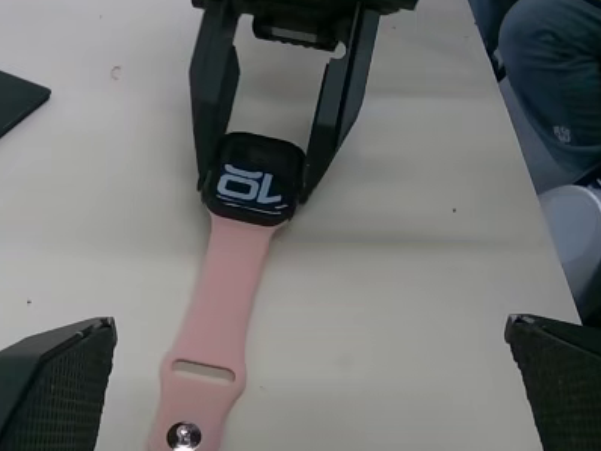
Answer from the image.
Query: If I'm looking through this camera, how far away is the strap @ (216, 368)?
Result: Looks like 186 mm.
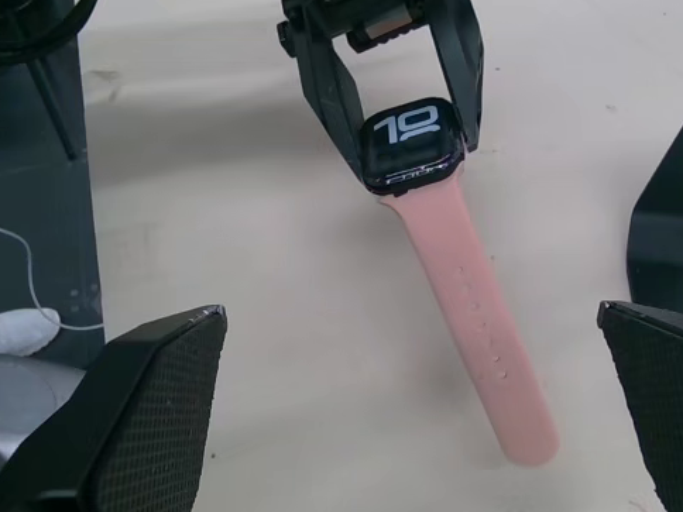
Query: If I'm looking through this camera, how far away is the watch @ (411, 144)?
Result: Looks like 181 mm.
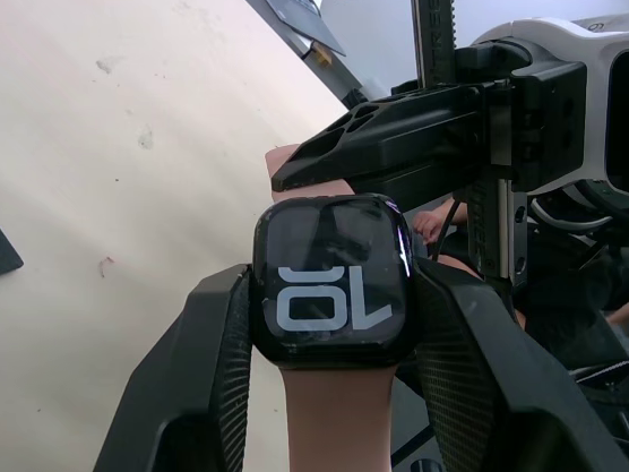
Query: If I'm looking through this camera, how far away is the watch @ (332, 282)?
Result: Looks like 91 mm.
